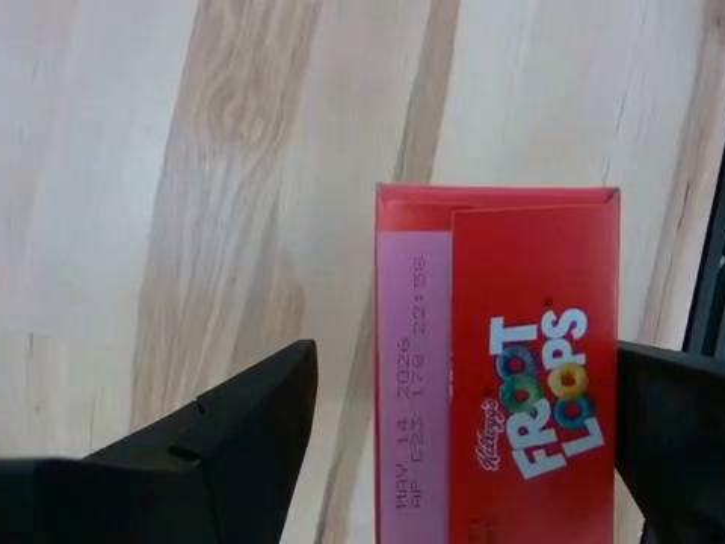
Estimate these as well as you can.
Give me the depth of the surface at [586, 183]. Measure in inches.
Answer:
8.3
the camera and the red box seen at [502, 363] less than 7.2 inches apart?
Answer:
yes
Quick one: depth of the surface at [61, 61]? Measure in inches.
Answer:
7.8
